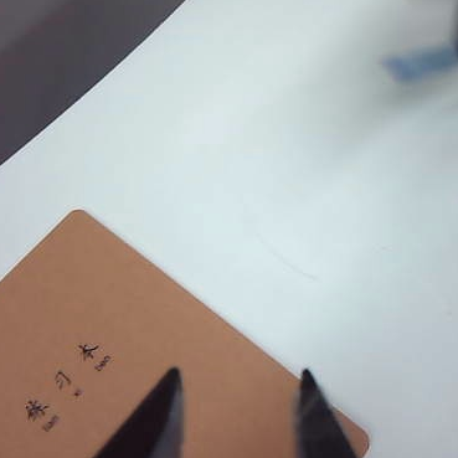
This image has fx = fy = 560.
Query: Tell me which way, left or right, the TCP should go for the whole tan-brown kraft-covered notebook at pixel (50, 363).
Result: Left.
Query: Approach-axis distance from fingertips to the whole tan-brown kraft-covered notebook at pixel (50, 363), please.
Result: 18.7 centimeters.
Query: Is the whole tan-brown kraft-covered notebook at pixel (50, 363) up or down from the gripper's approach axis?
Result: Down.
